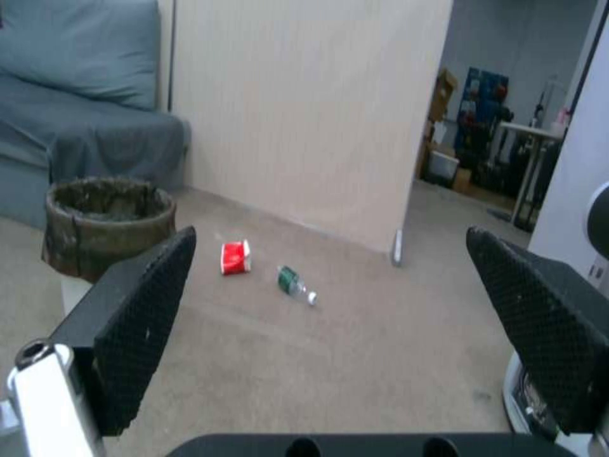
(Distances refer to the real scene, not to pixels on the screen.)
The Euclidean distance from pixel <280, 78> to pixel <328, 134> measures 32 centimetres.
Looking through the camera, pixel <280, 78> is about 157 centimetres away.
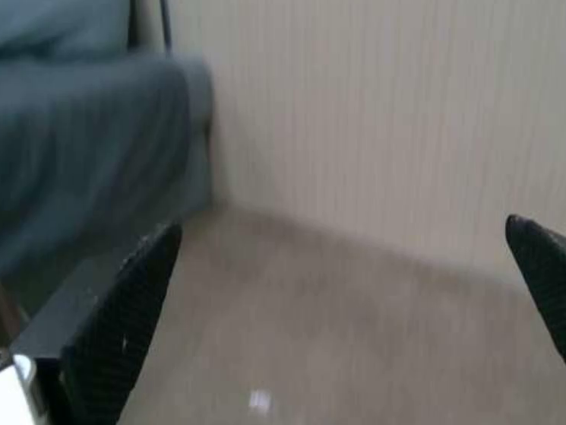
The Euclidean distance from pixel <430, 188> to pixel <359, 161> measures 16 centimetres.
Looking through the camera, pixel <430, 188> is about 74 centimetres away.
